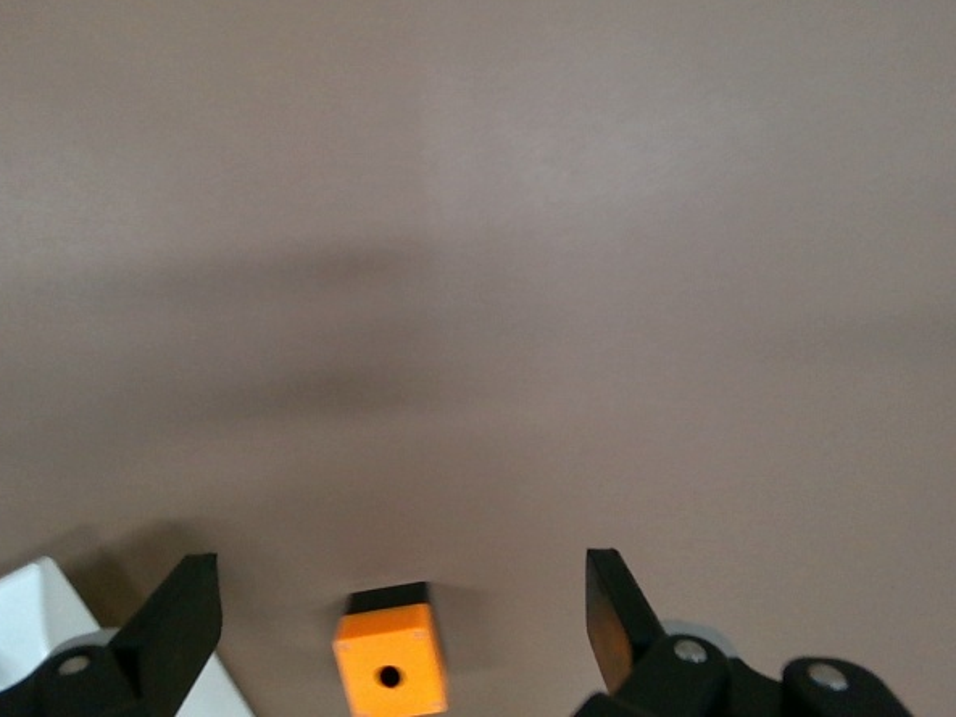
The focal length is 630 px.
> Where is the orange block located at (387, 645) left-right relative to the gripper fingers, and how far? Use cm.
Left 3.0cm.
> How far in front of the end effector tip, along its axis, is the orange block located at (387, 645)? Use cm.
29.3cm.
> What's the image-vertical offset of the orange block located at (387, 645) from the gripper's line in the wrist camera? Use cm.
Down 21.7cm.
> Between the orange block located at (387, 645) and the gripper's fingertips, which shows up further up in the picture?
The gripper's fingertips.
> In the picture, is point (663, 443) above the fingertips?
Yes.
